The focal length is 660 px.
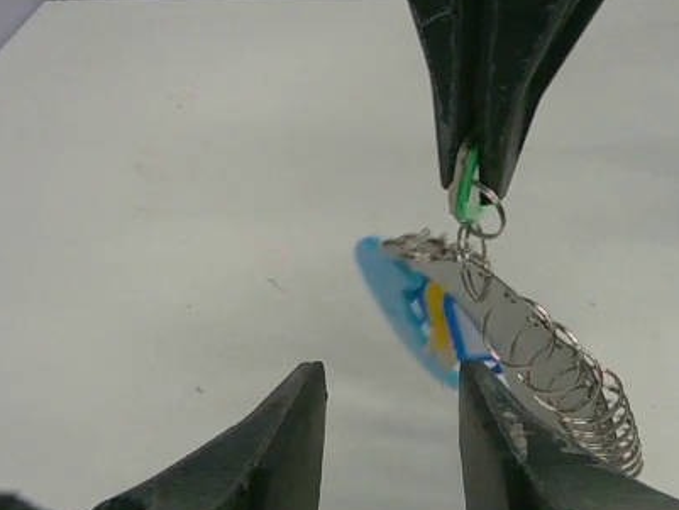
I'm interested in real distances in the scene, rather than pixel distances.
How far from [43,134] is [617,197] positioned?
18.78 inches

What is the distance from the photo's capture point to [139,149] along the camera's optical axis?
56.0cm

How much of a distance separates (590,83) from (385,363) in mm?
289

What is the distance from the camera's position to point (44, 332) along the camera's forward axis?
0.448 metres

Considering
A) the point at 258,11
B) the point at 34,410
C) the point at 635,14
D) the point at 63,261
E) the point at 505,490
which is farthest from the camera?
the point at 258,11

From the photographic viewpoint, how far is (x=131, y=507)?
74 mm

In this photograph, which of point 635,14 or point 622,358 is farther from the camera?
point 635,14

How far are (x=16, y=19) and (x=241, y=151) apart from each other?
39.2 centimetres

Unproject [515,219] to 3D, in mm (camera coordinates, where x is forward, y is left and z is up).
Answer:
(432, -117, 23)

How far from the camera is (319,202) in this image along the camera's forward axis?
1.572ft

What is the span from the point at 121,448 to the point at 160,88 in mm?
350

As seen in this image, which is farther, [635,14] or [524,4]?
[635,14]

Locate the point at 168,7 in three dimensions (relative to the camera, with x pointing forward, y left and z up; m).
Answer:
(0.710, 0.174, 0.254)

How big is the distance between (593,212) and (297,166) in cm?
21.9

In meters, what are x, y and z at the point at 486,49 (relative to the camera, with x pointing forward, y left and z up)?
(0.135, -0.030, 0.042)

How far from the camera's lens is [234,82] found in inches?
23.57

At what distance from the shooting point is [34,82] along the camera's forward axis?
2.170ft

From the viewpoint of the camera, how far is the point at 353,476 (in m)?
0.339

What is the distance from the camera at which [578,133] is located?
1.559ft

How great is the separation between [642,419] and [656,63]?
0.314m

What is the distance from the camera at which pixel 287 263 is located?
1.464 feet

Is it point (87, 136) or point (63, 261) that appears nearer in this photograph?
point (63, 261)

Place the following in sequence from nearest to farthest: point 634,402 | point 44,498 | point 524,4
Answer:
point 524,4, point 634,402, point 44,498
